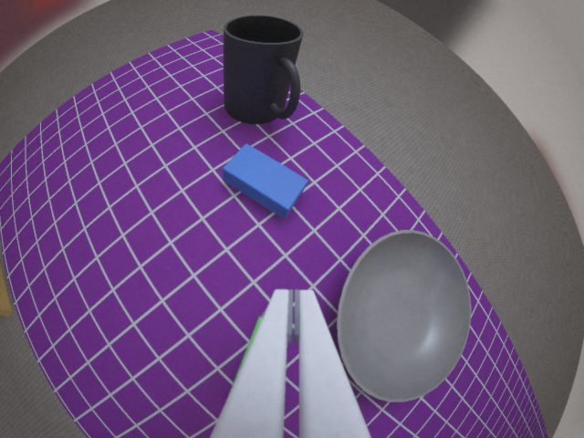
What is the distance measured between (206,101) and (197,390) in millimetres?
338

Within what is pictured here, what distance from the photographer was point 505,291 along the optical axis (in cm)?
105.7

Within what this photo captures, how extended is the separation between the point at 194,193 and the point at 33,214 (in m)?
0.247

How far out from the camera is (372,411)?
18.0 centimetres

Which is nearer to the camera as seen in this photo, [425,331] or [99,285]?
[99,285]

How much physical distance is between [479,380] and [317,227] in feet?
1.120

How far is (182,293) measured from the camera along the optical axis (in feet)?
0.636

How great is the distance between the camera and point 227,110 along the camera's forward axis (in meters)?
0.271

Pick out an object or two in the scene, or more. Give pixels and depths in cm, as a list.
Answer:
- block [264, 180]: 22.1 cm
- mug [261, 68]: 19.8 cm
- bowl [403, 316]: 22.1 cm

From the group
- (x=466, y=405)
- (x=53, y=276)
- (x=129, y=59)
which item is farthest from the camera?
(x=129, y=59)

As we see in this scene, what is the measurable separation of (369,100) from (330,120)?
4.254 feet

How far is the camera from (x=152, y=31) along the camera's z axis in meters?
1.312

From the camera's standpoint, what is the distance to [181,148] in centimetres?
24.5

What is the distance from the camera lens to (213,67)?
1.005 feet

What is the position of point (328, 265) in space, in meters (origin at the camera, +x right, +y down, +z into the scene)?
(0.036, 0.047, 0.230)

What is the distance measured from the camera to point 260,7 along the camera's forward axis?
5.572 ft

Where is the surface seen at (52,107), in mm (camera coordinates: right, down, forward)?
(-1705, -796, 895)

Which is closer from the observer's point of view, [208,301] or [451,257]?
[208,301]
